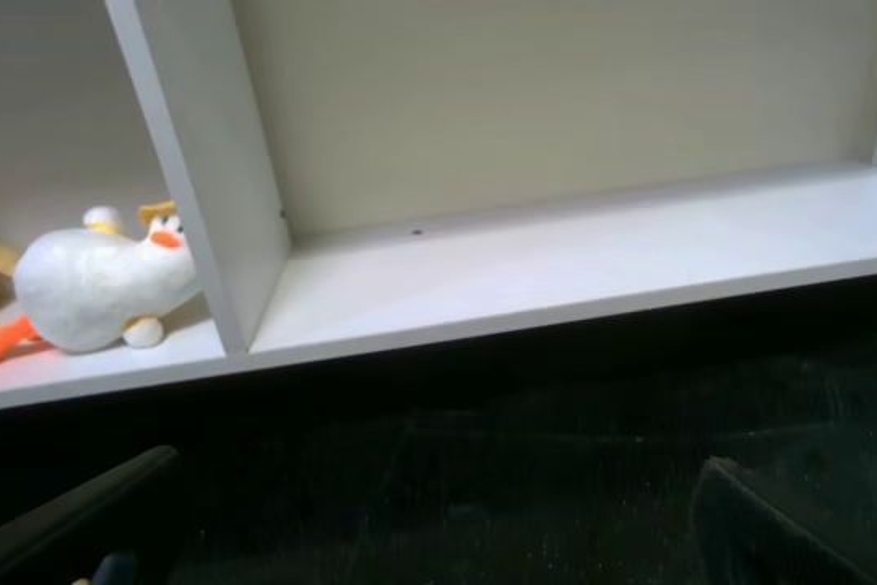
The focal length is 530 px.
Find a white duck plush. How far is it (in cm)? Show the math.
Location: (103, 281)
Edge pixels: (57, 231), (74, 352)
Size in the image = √((74 - 57)² + (352 - 231)²) = 122 px
True size ≈ 7.1 cm
Distance = focal length × true size / size in the image = 530 × 7.1 / 122 = 30.8 cm
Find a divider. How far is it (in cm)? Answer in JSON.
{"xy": [177, 33], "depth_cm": 26.4}
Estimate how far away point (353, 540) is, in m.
0.296
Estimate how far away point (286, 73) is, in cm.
38.6
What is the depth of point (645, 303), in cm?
32.4
